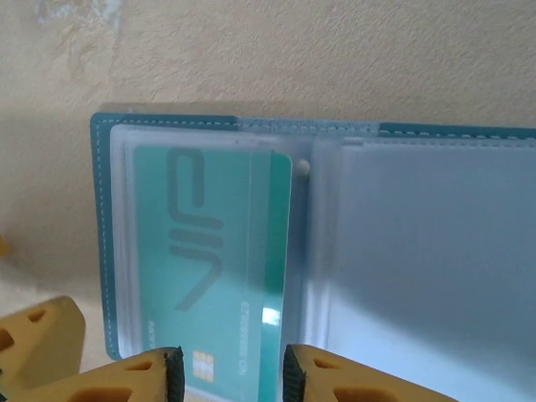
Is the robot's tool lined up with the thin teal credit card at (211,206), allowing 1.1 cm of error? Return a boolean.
false

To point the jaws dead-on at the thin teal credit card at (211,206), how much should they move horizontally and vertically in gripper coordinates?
left 0.7 cm, up 2.6 cm

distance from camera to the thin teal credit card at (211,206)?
11.7 cm

